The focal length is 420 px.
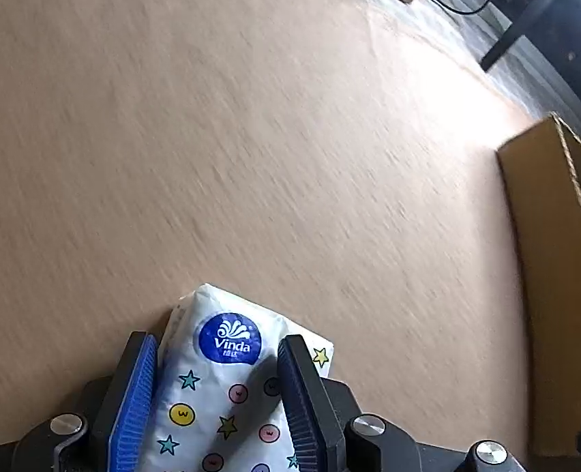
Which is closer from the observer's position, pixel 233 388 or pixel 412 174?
pixel 233 388

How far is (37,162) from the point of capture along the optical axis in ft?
0.458

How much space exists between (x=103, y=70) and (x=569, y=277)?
314 millimetres

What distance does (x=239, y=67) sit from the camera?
0.705 ft

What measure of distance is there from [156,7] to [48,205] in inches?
5.19

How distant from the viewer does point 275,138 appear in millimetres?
210

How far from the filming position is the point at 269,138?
20.8 centimetres

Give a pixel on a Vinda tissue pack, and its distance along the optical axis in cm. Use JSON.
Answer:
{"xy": [231, 424], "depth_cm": 10.9}

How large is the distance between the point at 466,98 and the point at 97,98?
1.111 feet

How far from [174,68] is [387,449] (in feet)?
0.612

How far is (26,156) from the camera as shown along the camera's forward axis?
0.451 ft

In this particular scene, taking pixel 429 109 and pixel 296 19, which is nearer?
pixel 296 19

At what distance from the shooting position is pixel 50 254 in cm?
13.3

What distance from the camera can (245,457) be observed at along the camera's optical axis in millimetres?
108

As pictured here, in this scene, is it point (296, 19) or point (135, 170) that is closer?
point (135, 170)

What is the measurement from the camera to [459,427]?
0.222 metres

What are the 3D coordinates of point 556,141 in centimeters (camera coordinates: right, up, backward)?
(21.7, 7.3, -28.3)

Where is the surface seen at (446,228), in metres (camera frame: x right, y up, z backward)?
(0.105, 0.005, -0.269)
